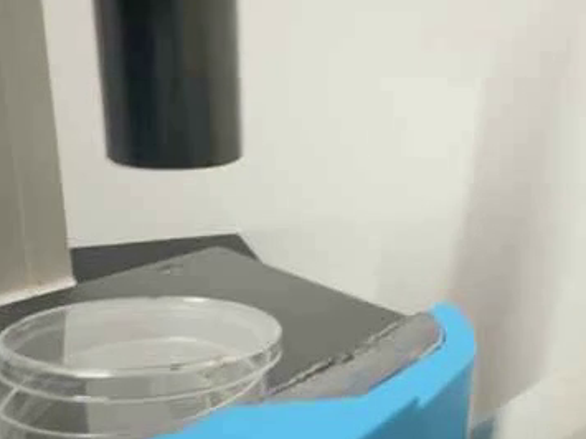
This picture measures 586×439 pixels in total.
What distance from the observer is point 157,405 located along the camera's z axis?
22.0cm

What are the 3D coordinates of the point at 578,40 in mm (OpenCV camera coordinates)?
(133, -84, 327)

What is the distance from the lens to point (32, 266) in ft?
1.236

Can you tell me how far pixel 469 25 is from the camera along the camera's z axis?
15.44 inches

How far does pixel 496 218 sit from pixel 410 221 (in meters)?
0.081

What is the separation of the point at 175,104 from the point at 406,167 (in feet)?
0.825

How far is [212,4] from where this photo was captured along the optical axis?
22.7 centimetres

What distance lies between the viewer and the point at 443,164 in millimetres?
423

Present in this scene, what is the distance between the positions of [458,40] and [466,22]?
0.011 meters

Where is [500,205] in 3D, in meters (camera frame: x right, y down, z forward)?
(0.113, -0.008, 0.380)

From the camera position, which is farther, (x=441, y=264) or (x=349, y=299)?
(x=441, y=264)

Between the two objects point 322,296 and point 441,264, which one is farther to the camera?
point 441,264

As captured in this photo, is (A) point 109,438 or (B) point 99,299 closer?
(A) point 109,438

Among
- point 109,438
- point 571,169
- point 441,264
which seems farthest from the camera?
point 441,264

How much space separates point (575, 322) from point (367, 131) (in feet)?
0.693

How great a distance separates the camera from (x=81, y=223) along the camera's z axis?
1038mm

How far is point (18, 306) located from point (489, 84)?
25.6 cm

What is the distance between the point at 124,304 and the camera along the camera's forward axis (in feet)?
0.969

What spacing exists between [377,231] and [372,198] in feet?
0.076

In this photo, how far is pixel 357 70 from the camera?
496 mm

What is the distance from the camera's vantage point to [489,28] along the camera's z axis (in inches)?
14.87

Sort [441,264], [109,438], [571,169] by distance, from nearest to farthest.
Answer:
[109,438]
[571,169]
[441,264]

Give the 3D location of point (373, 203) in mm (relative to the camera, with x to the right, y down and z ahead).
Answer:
(56, -11, 491)
